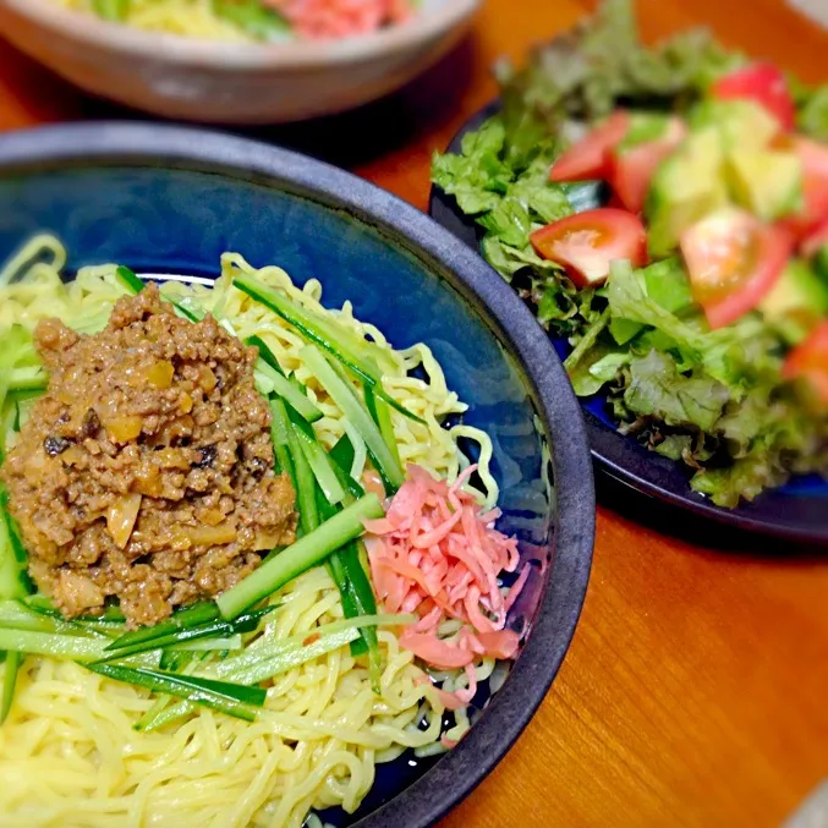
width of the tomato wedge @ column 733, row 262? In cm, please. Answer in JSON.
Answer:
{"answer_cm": 3.3}
